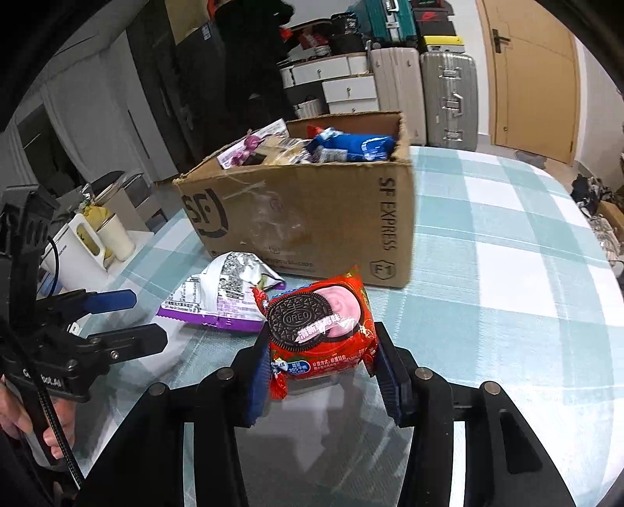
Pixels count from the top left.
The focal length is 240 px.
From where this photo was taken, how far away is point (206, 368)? 170mm.
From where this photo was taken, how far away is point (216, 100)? 1675mm.
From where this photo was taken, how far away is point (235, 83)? 1529mm.
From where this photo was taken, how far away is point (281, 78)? 1431mm.
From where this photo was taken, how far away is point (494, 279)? 171mm.
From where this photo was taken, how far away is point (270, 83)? 1513mm.
